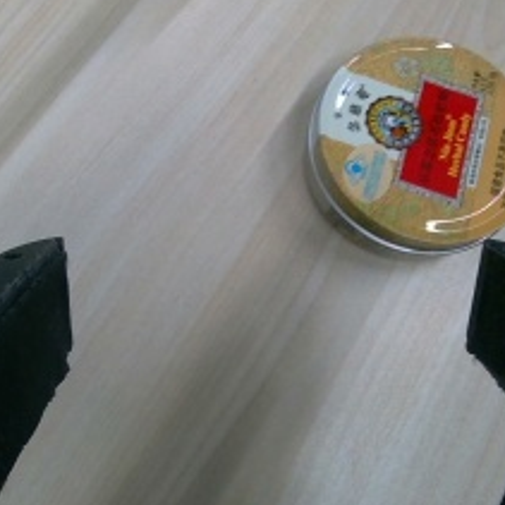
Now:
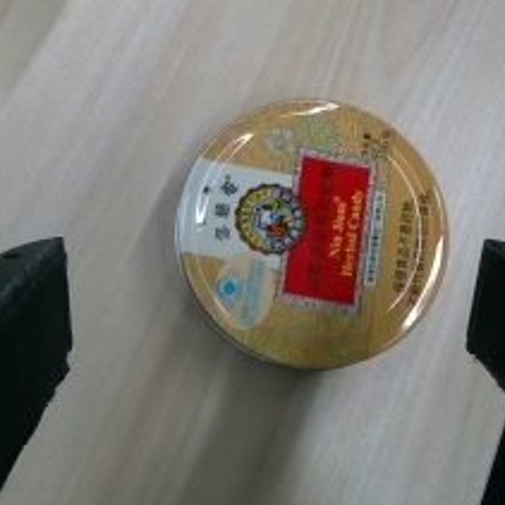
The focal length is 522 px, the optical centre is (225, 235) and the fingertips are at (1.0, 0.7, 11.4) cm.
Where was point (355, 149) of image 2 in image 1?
[466, 82]
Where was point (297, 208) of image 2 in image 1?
[416, 118]
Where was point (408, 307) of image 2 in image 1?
[501, 208]
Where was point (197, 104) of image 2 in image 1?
[327, 45]
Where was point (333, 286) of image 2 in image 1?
[441, 181]
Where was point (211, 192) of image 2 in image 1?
[348, 95]
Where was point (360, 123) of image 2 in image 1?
[472, 63]
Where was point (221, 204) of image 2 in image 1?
[355, 105]
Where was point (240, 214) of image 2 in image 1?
[369, 115]
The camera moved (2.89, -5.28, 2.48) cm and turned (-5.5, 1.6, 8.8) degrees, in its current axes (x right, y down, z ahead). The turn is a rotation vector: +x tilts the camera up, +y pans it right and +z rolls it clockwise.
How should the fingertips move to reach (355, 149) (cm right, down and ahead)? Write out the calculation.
In image 1: (466, 82)
Lens distortion: small
With the camera's turn undone = (466, 82) rotated by (5.5, -1.6, -8.8) degrees = (426, -7)
Parallax in y = -7 - 149 = -156 px
Pixels from centre = -7 - 235 = -242 px
Depth = (focal length · move down - pixels from centre · move ahead) / parallax = (522 · (-5.28) - (-242) · 2.48) / (-156) = (-2756.16 - (-600.16)) / (-156) = -2156 / (-156) = 13.8 cm
Right of the camera = (x - centre x) · depth / focal length = (355 - 225) · 13.8 / 522 = 3.4 cm
Down from the camera = (y - centre y) · depth / focal length = (149 - 235) · 13.8 / 522 = -2.3 cm
From the fingertips = (right, down, depth) - fingertips = (3.4, -2.3, 13.8) - (1.0, 0.7, 11.4) = (2.4, -3.0, 2.4) cm
Between the fingers? no
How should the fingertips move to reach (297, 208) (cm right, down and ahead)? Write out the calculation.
In image 1: (416, 118)
Lens distortion: small
With the camera's turn undone = (416, 118) rotated by (5.5, -1.6, -8.8) degrees = (381, 38)
Parallax in y = 38 - 208 = -170 px
Pixels from centre = 38 - 235 = -197 px
Depth = (focal length · move down - pixels from centre · move ahead) / parallax = (522 · (-5.28) - (-197) · 2.48) / (-170) = (-2756.16 - (-488.56)) / (-170) = -2267.6 / (-170) = 13.3 cm
Right of the camera = (x - centre x) · depth / focal length = (297 - 225) · 13.3 / 522 = 1.8 cm
Down from the camera = (y - centre y) · depth / focal length = (208 - 235) · 13.3 / 522 = -0.7 cm
From the fingertips = (right, down, depth) - fingertips = (1.8, -0.7, 13.3) - (1.0, 0.7, 11.4) = (0.8, -1.4, 1.9) cm
Between the fingers? no
